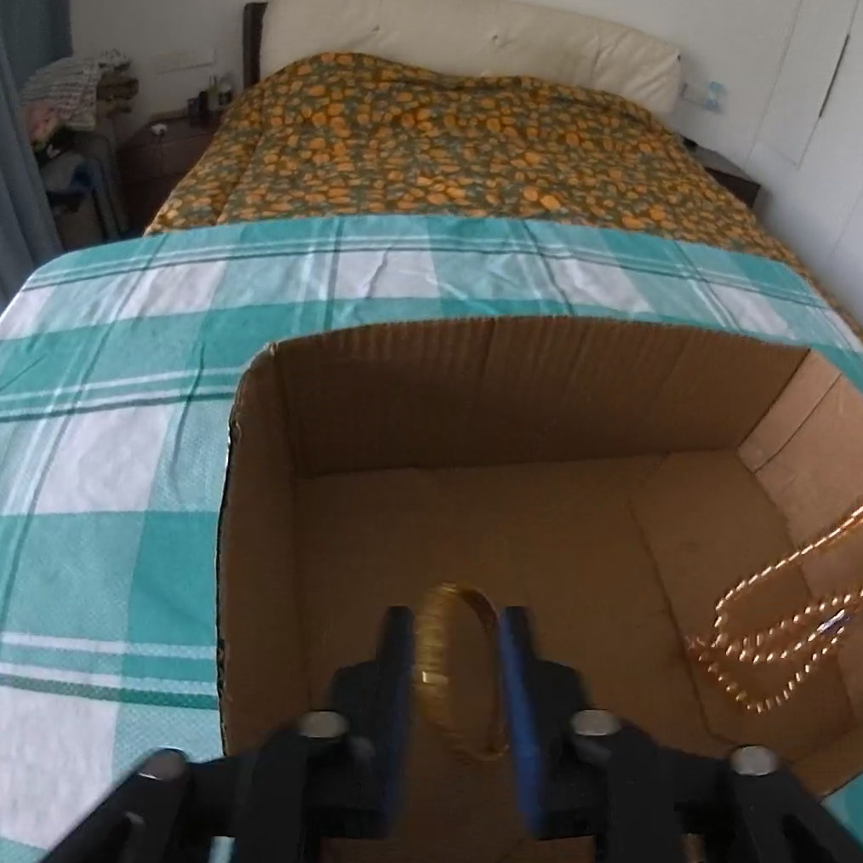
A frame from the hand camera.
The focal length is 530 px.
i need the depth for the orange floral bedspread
about 1302 mm

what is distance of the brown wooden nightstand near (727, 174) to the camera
about 1795 mm

